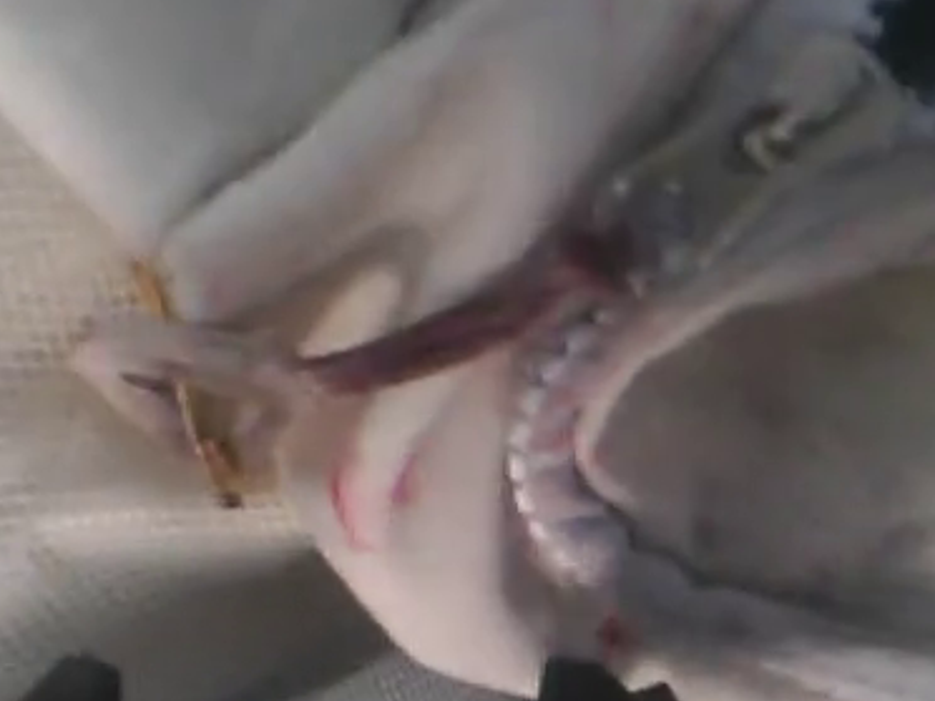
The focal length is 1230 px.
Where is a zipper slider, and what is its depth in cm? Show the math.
Pixel: (687, 199)
Opposite edges: (625, 241), (883, 70)
Size in pixels = √((883 - 625)² + (241 - 70)²) = 310 px
Real size ≈ 2.4 cm
Distance from the camera = focal length · real size / size in pixels = 1230 · 2.4 / 310 = 9.5 cm
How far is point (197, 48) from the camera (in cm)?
10.2
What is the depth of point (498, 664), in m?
0.12
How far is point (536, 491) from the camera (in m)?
0.11
